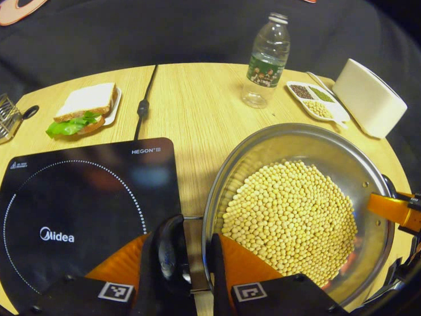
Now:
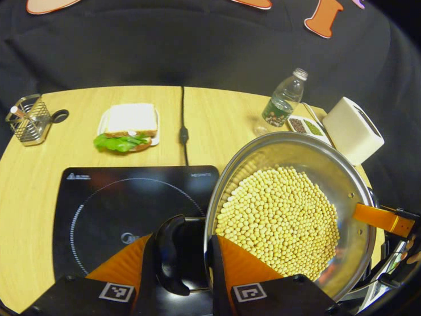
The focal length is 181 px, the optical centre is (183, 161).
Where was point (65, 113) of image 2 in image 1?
[36, 108]
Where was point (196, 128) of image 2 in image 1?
[164, 102]
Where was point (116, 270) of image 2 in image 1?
on the gripper
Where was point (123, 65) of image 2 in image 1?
[93, 53]
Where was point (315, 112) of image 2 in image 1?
[322, 80]
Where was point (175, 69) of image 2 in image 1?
[146, 49]
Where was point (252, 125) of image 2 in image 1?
[240, 93]
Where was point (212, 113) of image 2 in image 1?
[188, 85]
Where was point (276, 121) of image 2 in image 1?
[265, 79]
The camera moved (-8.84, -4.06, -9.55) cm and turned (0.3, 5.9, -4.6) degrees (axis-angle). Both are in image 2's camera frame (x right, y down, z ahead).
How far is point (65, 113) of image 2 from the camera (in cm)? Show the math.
Same point in image 1: (36, 108)
Lens distortion: too large to triangulate
Estimated depth ≈ 39.6 cm
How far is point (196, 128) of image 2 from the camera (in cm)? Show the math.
Same point in image 1: (164, 102)
Lens distortion: too large to triangulate
Estimated depth ≈ 41.4 cm
